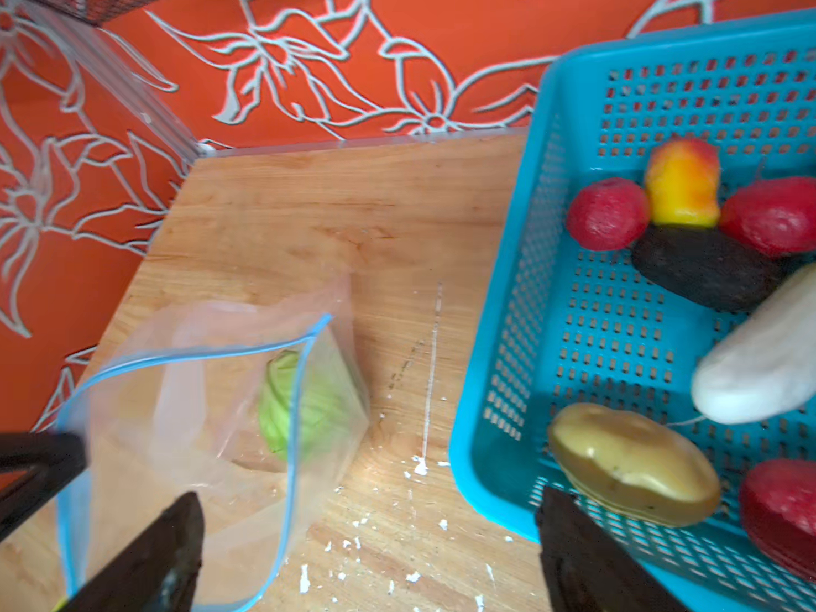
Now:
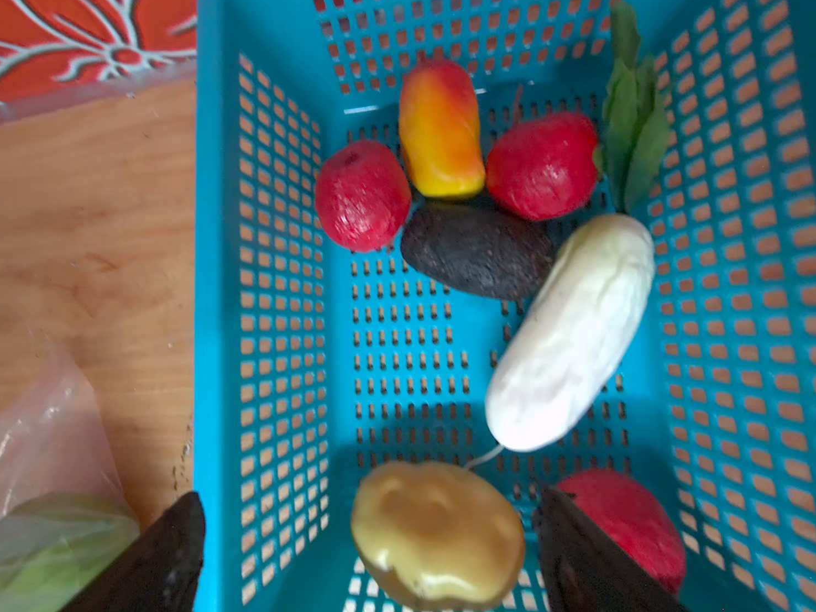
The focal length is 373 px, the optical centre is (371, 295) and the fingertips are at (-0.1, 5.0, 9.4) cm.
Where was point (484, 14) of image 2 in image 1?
[737, 112]
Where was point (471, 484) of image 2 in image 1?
[669, 431]
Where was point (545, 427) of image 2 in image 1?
[755, 403]
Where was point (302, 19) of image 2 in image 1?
[594, 100]
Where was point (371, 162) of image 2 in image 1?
[627, 188]
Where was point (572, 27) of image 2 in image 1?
out of view
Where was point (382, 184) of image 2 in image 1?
[632, 202]
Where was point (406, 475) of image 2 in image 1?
[606, 409]
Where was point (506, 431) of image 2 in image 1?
[712, 399]
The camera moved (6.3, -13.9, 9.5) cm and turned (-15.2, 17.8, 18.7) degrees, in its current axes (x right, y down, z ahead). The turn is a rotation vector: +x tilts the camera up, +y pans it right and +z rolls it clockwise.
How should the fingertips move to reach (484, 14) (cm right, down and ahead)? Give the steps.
Match in image 1: (737, 112)
Lens distortion: small
Corrected for the turn = (737, 112) rotated by (15.2, -17.8, -18.7) degrees = (522, -70)
Parallax in y = -70 - 14 = -84 px
Pixels from centre = -70 - 295 = -365 px
Depth = (focal length * move down - pixels from centre * move ahead) / parallax = (373 * (-13.9) - (-365) * 9.5) / (-84) = (-5184.7 - (-3467.5)) / (-84) = -1717.2 / (-84) = 20.4 cm
Right of the camera ~ 6.2 cm
Down from the camera ~ -14.4 cm
From the fingertips = (right, down, depth) - fingertips = (6.2, -14.4, 20.4) - (-0.1, 5.0, 9.4) = (6.3, -19.4, 11.0) cm
Between the fingers? no
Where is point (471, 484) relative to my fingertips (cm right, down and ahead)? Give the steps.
Match in image 1: (669, 431)
Lens distortion: small
Corrected for the turn = (669, 431) rotated by (15.2, -17.8, -18.7) degrees = (516, 249)
Parallax in y = 249 - 484 = -235 px
Pixels from centre = 249 - 295 = -46 px
Depth = (focal length * move down - pixels from centre * move ahead) / parallax = (373 * (-13.9) - (-46) * 9.5) / (-235) = (-5184.7 - (-437)) / (-235) = -4747.7 / (-235) = 20.2 cm
Right of the camera ~ 5.4 cm
Down from the camera ~ 9.6 cm
From the fingertips = (right, down, depth) - fingertips = (5.4, 9.6, 20.2) - (-0.1, 5.0, 9.4) = (5.5, 4.6, 10.8) cm
Between the fingers? no
